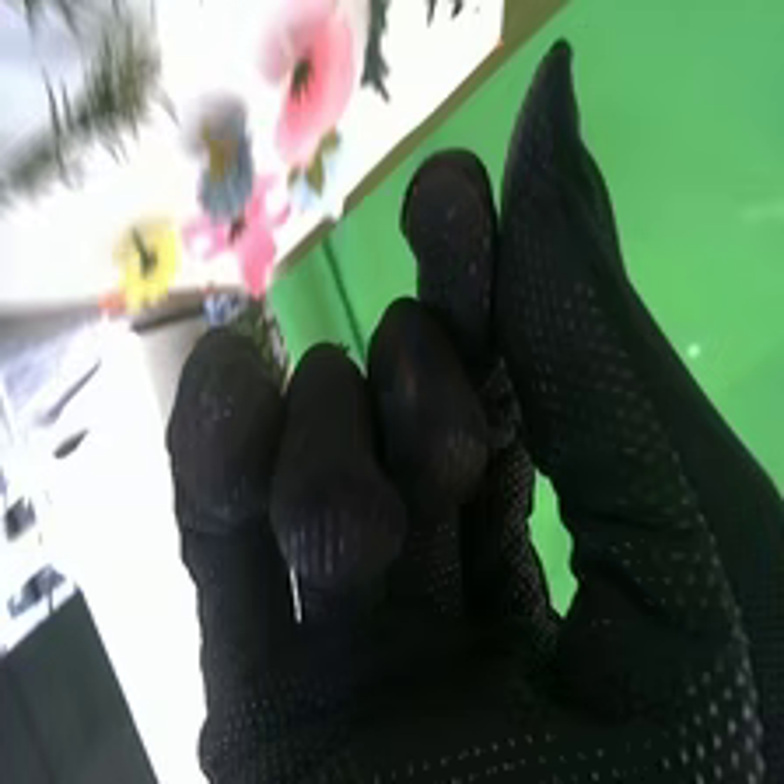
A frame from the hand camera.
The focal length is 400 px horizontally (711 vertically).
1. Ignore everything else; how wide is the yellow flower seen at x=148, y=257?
34 millimetres.
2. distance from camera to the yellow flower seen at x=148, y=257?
249 millimetres.
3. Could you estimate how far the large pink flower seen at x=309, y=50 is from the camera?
201 millimetres.
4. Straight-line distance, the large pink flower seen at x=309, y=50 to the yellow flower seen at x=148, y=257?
132 millimetres.
